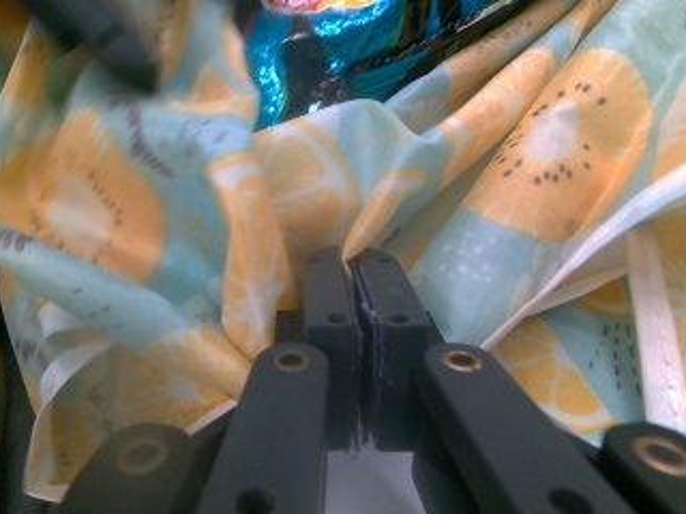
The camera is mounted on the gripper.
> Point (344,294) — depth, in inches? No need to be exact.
Approximately 3 in
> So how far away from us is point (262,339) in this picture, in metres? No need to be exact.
Approximately 0.09 m
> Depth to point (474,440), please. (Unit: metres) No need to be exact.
Approximately 0.05 m
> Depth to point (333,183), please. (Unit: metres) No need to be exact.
Approximately 0.10 m
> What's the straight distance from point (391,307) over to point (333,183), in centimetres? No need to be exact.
Approximately 3 cm
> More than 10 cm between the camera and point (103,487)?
No
